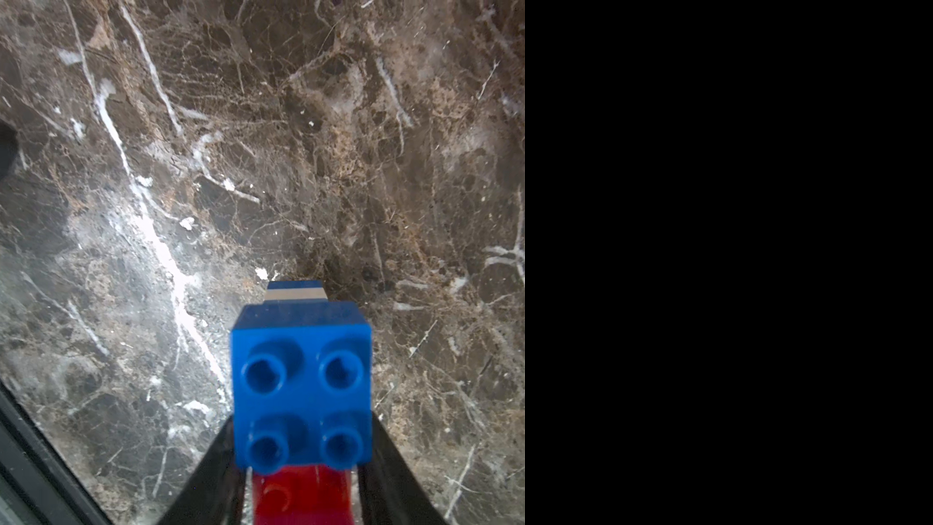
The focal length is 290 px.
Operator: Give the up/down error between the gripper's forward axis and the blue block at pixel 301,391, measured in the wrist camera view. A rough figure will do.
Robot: Looking through the wrist camera, the vertical separation between the gripper's forward line and the blue block at pixel 301,391 is 35mm up.
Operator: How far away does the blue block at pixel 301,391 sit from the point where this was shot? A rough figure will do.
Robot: The camera sees the blue block at pixel 301,391 at a depth of 65mm.
